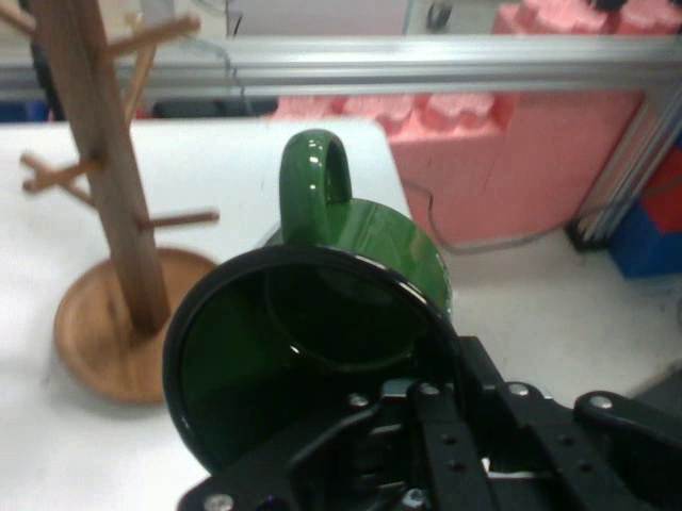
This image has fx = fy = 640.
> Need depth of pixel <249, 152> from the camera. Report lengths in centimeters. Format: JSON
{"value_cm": 69.4}
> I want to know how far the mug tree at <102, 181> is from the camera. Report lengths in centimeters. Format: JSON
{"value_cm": 39.7}
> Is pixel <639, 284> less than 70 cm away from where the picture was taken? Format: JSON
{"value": false}
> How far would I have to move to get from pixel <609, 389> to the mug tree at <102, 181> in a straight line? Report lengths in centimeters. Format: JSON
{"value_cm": 110.1}
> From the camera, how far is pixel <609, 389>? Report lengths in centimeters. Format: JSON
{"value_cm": 123.2}
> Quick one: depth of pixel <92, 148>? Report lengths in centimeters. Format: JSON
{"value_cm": 37.5}
